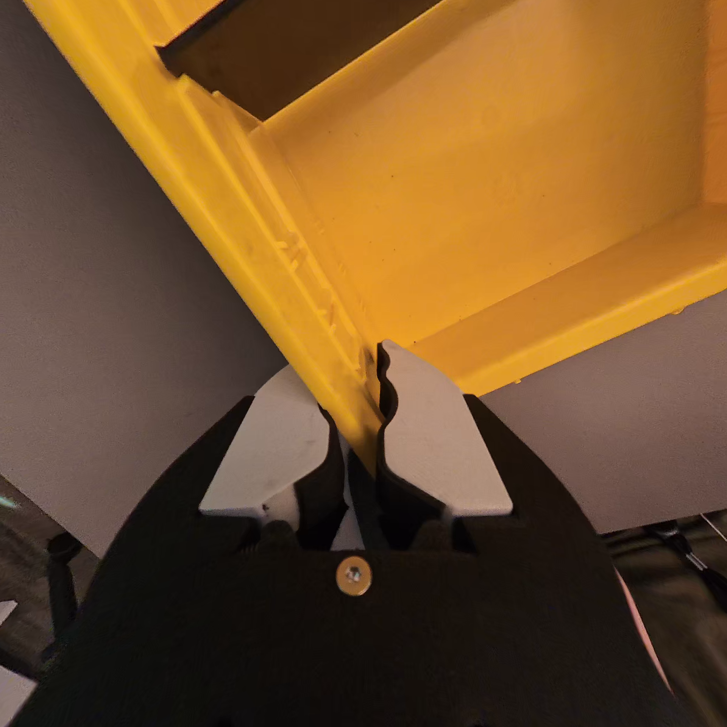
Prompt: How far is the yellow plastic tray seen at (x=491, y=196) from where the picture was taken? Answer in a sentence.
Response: Its depth is about 6.1 inches.

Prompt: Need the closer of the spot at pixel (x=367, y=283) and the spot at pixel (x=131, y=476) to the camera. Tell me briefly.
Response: The spot at pixel (x=367, y=283), by the look of it.

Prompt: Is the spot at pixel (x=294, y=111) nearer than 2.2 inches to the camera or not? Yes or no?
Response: no

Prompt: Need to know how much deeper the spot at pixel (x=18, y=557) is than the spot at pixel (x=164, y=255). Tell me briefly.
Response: Around 47.8 inches deeper.

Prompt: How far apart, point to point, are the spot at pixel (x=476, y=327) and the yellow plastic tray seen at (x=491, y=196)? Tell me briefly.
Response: Close to 2.7 inches.

